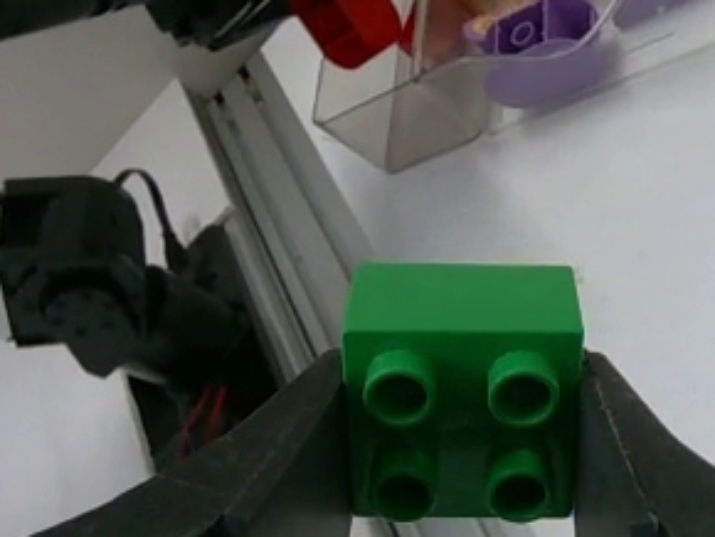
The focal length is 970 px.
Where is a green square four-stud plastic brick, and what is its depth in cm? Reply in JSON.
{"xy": [462, 365], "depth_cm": 12.5}
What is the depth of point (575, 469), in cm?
13.3
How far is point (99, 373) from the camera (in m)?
0.52
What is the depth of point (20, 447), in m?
0.69
